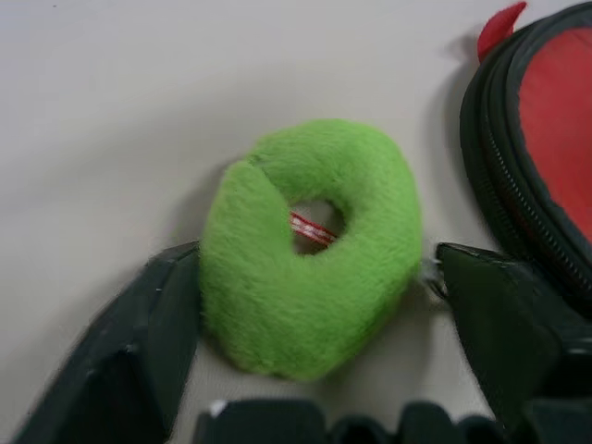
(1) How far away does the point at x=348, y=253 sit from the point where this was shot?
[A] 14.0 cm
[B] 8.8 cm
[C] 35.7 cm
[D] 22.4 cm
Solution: B
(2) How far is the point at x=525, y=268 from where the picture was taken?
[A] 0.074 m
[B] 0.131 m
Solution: A
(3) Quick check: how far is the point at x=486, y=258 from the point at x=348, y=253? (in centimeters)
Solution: 3.0 cm
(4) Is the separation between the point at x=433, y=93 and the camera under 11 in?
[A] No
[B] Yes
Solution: B
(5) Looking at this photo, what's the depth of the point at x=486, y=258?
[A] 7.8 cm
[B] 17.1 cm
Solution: A
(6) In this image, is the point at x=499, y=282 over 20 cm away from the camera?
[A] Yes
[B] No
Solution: B
